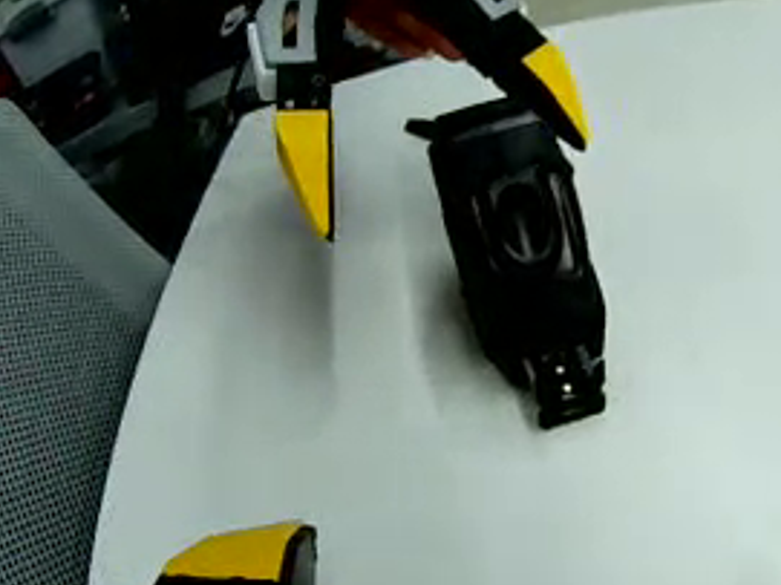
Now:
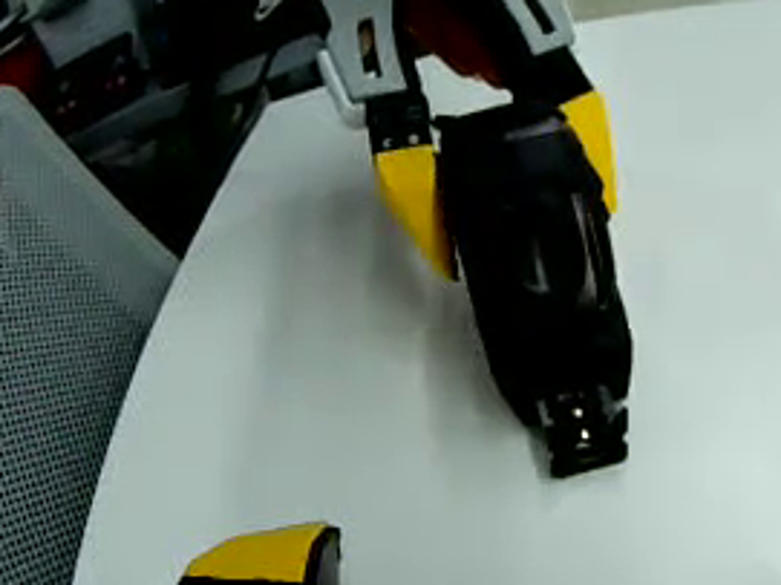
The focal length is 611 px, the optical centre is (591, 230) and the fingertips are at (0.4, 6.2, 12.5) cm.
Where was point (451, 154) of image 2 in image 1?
[439, 149]
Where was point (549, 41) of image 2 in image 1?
[499, 8]
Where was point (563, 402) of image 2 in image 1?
[546, 361]
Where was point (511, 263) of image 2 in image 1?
[496, 235]
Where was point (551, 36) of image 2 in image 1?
[501, 3]
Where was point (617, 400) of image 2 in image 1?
[594, 357]
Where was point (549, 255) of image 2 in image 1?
[532, 229]
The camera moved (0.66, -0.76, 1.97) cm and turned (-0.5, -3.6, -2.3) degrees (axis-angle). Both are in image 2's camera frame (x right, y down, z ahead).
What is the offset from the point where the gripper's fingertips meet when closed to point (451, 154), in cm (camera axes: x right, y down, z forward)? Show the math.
In image 1: (439, 149)
Lens distortion: small
Corrected for the turn = (439, 149) rotated by (0.5, 3.6, 2.3) degrees = (482, 139)
Disparity in x = 482 - 451 = 31 px
Pixels from centre = 482 - 591 = -109 px
Depth = (focal length * move right - pixels from centre * move ahead) / disparity = (611 * 0.66 - (-109) * 1.97) / 31 = (403.26 - (-214.73)) / 31 = 617.99 / 31 = 19.9 cm
Right of the camera = (x - centre x) * depth / focal length = (451 - 591) * 19.9 / 611 = -4.6 cm
Down from the camera = (y - centre y) * depth / focal length = (154 - 230) * 19.9 / 611 = -2.5 cm
Offset = (right, down, depth) - fingertips = (-4.6, -2.5, 19.9) - (0.4, 6.2, 12.5) = (-5.0, -8.7, 7.4) cm
If I closed now, would that point be between the fingertips? no
